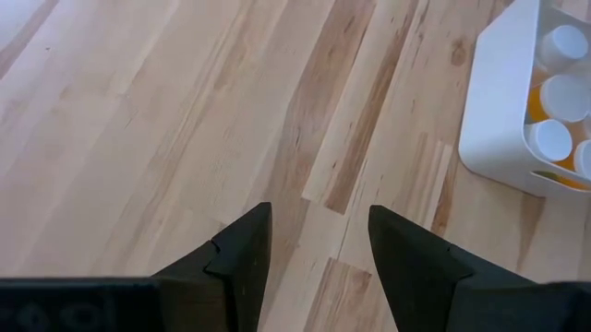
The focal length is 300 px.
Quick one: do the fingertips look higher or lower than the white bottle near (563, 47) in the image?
lower

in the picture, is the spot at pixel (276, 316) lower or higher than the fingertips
lower

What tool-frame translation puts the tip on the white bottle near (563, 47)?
0.230 metres to the right / 0.067 metres up / 0.194 metres forward

